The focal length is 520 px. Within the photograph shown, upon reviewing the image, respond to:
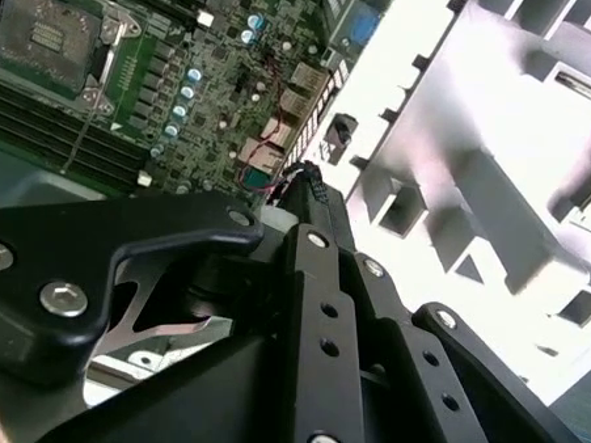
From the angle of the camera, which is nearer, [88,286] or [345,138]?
[88,286]

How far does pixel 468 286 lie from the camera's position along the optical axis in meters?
0.438

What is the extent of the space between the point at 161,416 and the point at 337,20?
0.635 feet

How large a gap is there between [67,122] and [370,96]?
0.792 feet

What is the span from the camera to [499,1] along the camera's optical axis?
0.302 metres

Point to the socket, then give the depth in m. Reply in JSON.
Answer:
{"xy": [54, 39], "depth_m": 0.318}

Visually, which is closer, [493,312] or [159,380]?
[159,380]

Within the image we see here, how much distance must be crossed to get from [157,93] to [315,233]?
0.800 ft

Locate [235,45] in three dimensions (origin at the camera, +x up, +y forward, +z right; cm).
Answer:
(10.9, 32.2, -3.7)

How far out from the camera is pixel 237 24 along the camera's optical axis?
31.6 centimetres

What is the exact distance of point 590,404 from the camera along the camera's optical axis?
167.2cm

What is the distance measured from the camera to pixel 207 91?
336 millimetres

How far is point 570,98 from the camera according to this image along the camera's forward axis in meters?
0.353

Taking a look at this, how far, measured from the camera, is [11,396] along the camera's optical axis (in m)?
0.068

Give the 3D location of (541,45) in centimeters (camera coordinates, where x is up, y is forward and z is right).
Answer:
(11.2, 33.6, 15.6)

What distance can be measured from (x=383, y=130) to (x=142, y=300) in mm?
295

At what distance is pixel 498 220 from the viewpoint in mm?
315

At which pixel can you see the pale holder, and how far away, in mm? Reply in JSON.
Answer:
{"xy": [511, 202], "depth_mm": 313}

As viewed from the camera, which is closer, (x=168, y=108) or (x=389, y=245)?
(x=168, y=108)
